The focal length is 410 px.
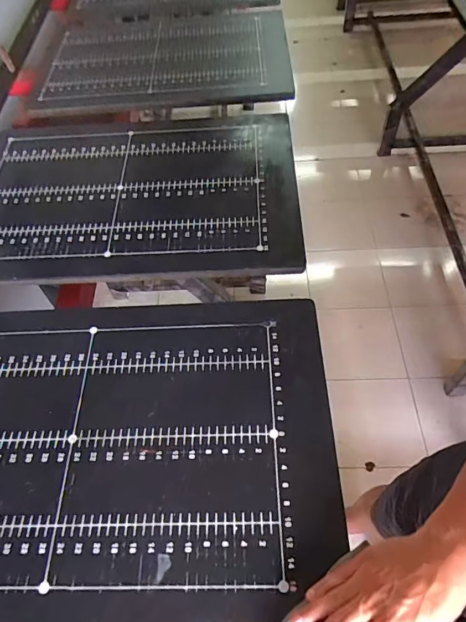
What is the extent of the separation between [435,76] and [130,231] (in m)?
1.970

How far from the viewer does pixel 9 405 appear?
534 millimetres

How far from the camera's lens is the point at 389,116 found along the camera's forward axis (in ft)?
6.980

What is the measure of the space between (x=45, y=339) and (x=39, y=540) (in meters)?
0.268

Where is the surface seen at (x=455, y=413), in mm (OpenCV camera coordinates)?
(765, 355, 1400)

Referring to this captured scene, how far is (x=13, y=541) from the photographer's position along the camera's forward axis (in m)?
0.438

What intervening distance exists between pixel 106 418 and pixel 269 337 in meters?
0.241

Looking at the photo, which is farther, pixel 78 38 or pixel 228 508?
pixel 78 38

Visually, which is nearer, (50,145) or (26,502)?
(26,502)

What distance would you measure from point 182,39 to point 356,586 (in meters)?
1.241

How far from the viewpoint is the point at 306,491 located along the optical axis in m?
0.453

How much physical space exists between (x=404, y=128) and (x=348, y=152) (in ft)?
1.085

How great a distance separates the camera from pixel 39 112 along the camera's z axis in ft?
3.259

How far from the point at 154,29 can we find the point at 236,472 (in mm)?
1216

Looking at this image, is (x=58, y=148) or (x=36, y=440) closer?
(x=36, y=440)

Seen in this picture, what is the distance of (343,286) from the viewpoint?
1.983 metres

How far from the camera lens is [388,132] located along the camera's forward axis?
2.130 m

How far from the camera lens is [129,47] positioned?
44.22 inches

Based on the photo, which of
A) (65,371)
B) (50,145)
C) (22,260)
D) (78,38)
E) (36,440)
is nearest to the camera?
(36,440)

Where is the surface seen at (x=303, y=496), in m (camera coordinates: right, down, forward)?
(0.079, 0.209, 0.450)

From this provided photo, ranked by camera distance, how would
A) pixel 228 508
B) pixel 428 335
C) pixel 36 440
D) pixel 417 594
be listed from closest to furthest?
1. pixel 417 594
2. pixel 228 508
3. pixel 36 440
4. pixel 428 335

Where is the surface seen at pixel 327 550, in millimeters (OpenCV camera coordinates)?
(100, 251, 416)

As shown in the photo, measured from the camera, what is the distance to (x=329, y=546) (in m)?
0.418
